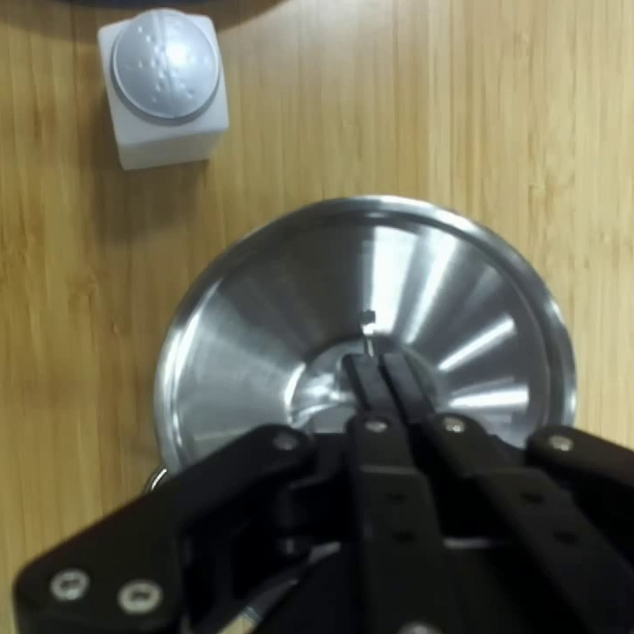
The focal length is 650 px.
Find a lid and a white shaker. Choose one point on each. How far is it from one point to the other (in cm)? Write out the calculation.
Lid: pixel (376, 265), depth ≈ 17.4 cm
White shaker: pixel (161, 60), depth ≈ 18.6 cm
Offset in the image plane ≈ 8.5 cm
Depth offset = 18.6 - 17.4 = 1.2 cm
Distance = sqrt(offset in the image plane^2 + depth offset^2) = sqrt(8.5^2 + 1.2^2) = 8.6 cm
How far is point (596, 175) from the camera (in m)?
0.27
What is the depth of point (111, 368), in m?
0.26
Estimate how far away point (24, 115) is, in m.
0.24
